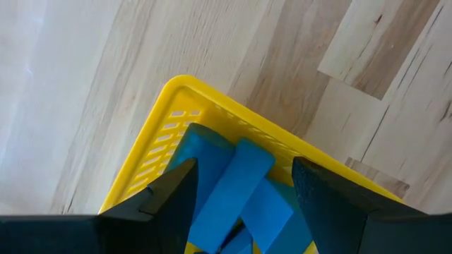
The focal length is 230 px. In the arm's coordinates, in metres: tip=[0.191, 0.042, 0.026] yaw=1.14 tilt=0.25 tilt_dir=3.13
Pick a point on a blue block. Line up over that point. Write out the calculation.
Blue block: at (251, 162)
Going straight down, the gripper lands at: (249, 160)
Gap right in the image ≈ 0.001 m
Gap up in the image ≈ -0.002 m
Image right, in the arm's axes = (cos(yaw), sin(yaw)) = (cos(1.14), sin(1.14)) = (0.418, 0.909)
Image up, in the arm's axes = (-sin(yaw), cos(yaw)) = (-0.909, 0.418)
Move = gap right * image right + gap up * image up = 0.001 * (0.418, 0.909) + (-0.002) * (-0.909, 0.418) = (0.002, 0.000) m
Goal = tip + move = (0.191, 0.042) + (0.002, 0.000) = (0.193, 0.042) m
Distance to move = sqrt(0.002^2 + 0.000^2) = 0.002 m
Lined up to begin with (within 0.02 m)? 0.002 < 0.02, so yes
